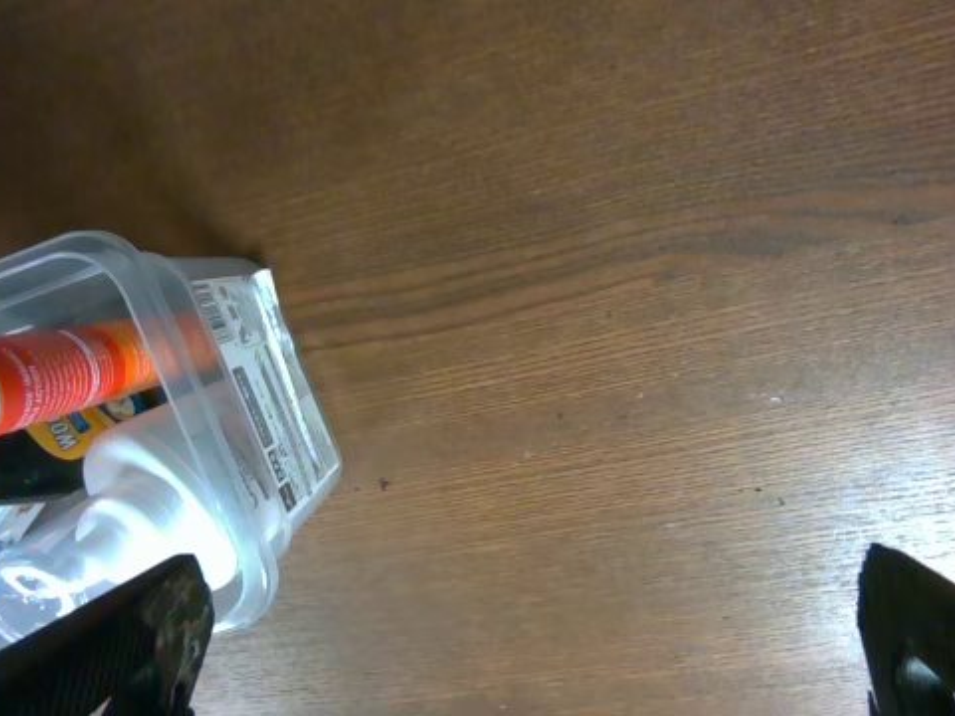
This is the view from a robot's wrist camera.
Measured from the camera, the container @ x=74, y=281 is 7.7 in away.
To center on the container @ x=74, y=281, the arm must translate left.
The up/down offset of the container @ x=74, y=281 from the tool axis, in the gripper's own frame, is 0.4 in up.
